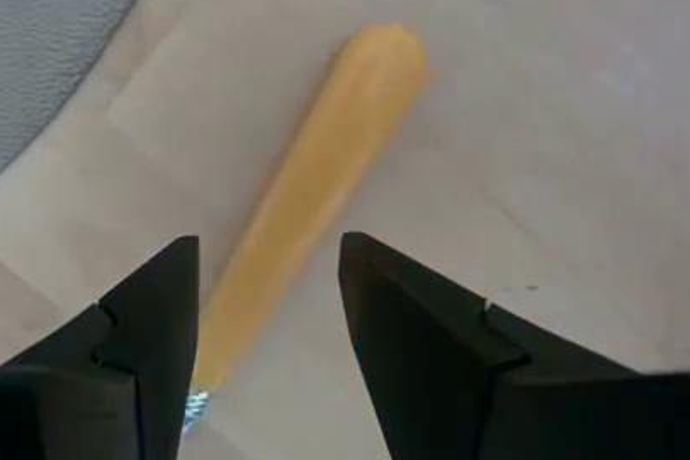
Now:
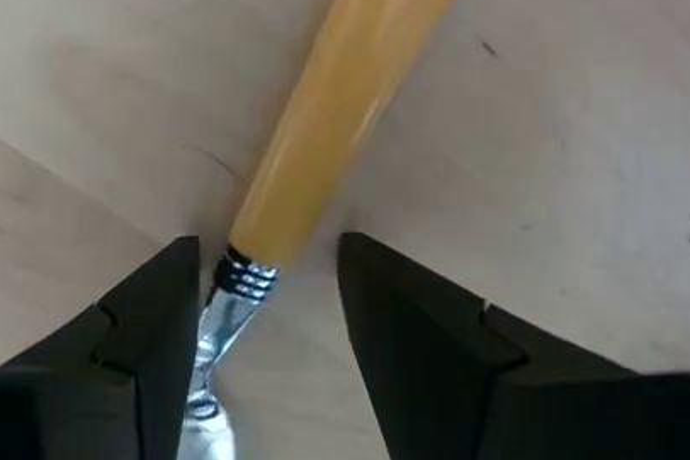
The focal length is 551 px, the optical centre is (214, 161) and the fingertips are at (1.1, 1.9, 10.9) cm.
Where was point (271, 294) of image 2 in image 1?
[205, 410]
